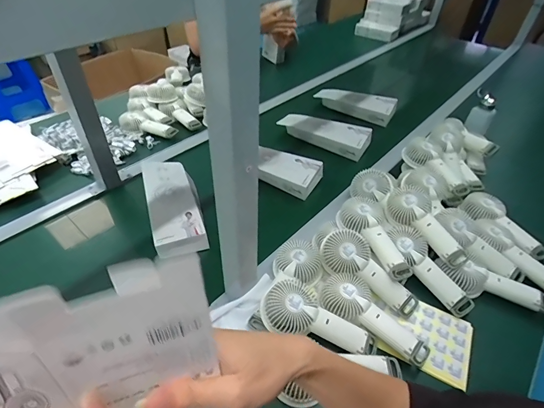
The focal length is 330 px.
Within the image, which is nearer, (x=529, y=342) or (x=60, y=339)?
(x=60, y=339)

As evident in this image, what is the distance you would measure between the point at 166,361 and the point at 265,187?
58.9 centimetres

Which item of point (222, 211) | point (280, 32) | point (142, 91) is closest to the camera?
point (222, 211)

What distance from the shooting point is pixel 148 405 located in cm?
21.8

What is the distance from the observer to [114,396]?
0.220 metres

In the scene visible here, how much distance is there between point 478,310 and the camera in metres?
0.569

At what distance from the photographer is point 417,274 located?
575mm

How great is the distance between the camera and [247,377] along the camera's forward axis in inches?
9.83

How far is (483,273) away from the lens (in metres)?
0.567

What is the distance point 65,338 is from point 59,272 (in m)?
0.663

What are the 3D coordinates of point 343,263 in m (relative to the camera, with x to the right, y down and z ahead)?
(0.122, 0.103, 0.568)

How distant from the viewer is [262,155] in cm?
78.6

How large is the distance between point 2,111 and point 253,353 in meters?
2.509

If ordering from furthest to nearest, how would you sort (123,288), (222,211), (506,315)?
(506,315) > (222,211) > (123,288)

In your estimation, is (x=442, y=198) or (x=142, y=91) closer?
(x=442, y=198)

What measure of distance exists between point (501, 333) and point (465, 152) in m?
0.435

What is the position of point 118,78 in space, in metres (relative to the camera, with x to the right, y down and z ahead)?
(-0.955, -0.782, 2.060)

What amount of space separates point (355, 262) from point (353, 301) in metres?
0.067

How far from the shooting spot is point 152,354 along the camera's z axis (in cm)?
21.3

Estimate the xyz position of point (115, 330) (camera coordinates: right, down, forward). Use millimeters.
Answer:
(-91, 74, 194)

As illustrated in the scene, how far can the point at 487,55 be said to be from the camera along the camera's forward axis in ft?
3.992

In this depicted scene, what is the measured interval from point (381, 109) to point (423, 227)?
0.518m

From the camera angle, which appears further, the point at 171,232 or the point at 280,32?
the point at 280,32
